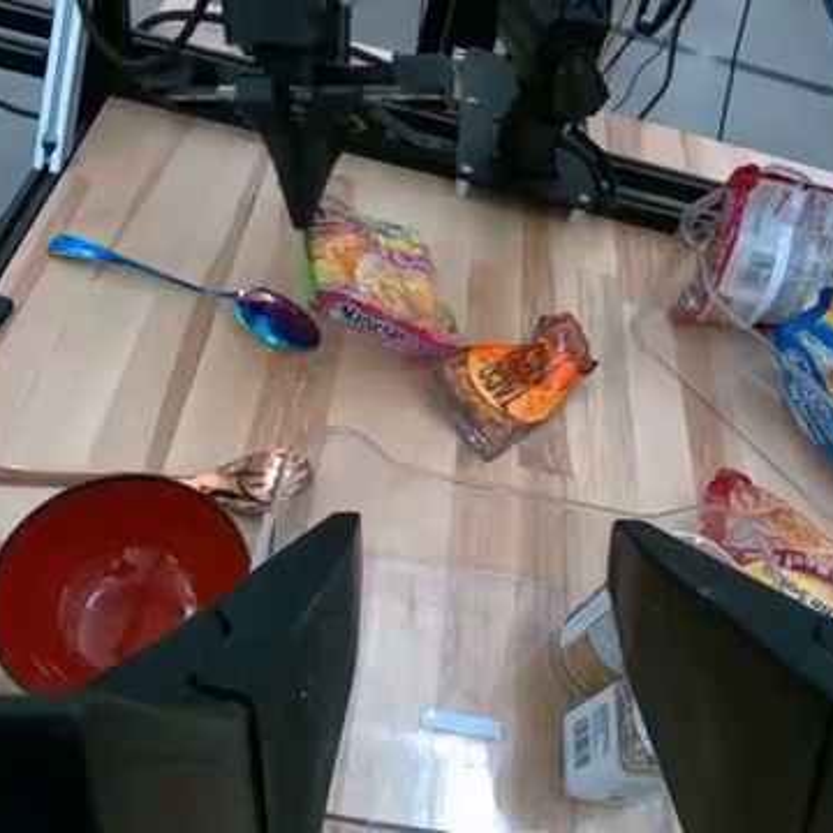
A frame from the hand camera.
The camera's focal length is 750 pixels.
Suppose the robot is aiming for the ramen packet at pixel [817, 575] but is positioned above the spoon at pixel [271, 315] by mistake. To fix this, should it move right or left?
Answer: right
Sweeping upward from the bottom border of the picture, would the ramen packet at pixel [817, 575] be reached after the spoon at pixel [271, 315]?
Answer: no
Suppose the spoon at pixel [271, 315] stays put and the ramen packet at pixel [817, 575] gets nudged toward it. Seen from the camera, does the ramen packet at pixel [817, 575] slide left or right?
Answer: left
